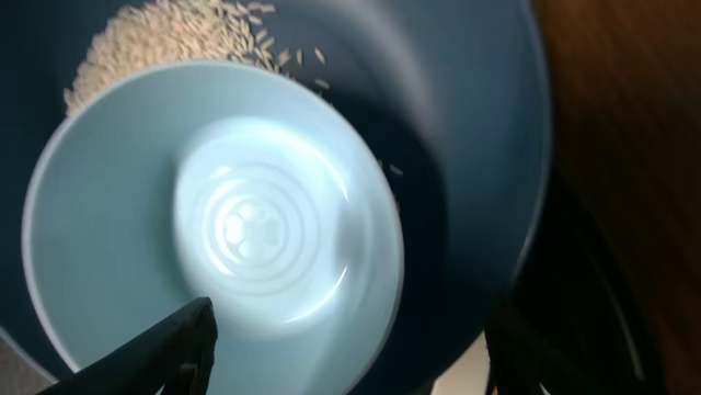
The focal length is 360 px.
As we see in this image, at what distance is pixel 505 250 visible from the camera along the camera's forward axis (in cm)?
11.5

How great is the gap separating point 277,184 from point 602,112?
0.491 feet

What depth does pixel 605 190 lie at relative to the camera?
158 millimetres

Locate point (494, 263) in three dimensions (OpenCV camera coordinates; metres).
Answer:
(0.049, 0.022, 0.117)

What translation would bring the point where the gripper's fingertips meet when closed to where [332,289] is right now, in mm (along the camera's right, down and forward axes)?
(-6, 3, 51)

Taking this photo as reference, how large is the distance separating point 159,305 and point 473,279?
0.400 ft

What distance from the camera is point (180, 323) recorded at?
0.078 m

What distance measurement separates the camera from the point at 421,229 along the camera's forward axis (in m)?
0.147

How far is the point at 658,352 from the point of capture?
0.153m

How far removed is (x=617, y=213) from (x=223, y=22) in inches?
7.44

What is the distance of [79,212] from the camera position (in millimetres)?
127

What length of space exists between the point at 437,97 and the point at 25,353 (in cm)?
17.5

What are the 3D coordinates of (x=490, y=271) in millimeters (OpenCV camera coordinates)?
(47, 25, 118)

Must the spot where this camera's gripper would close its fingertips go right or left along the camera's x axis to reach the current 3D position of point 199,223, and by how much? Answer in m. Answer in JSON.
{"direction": "left", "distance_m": 0.062}

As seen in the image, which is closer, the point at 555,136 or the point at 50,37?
the point at 50,37

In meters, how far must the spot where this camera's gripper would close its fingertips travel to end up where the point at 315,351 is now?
0.050

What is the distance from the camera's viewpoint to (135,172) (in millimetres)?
138

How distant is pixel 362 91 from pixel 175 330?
11.1 cm

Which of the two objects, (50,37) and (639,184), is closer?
(50,37)

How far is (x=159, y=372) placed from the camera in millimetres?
69

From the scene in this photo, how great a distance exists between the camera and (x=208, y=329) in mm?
93

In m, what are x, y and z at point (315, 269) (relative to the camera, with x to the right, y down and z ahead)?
(-0.013, 0.030, 0.147)

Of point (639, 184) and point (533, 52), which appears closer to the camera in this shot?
point (533, 52)

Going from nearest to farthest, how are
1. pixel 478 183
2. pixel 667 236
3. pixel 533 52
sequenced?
1. pixel 533 52
2. pixel 478 183
3. pixel 667 236

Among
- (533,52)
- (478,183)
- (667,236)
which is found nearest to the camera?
(533,52)

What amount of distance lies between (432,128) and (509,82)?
35 millimetres

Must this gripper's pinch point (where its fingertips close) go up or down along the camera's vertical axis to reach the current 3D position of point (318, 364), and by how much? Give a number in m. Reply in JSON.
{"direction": "down", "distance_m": 0.028}
